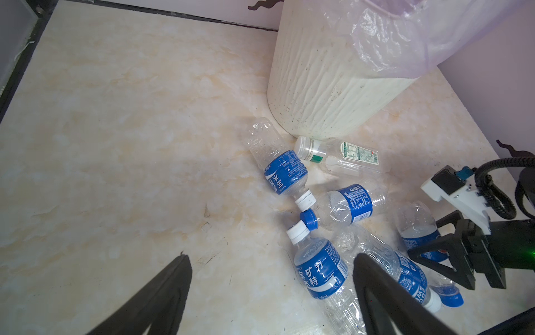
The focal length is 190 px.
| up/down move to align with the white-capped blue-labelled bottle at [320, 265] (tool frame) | down: 140 mm |
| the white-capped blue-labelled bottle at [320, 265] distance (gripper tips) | 185 mm |
